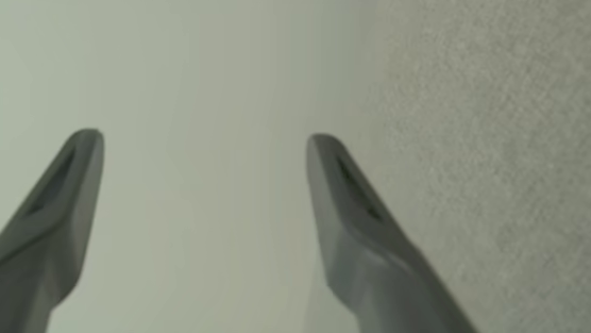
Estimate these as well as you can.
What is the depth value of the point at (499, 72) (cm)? 22.4
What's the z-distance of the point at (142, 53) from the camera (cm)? 72.3
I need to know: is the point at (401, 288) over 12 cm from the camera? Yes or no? No.
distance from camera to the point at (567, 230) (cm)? 19.0
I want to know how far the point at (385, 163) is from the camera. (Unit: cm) 35.4
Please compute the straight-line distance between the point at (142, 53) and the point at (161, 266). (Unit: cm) 46.0
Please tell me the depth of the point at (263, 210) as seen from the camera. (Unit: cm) 95.2
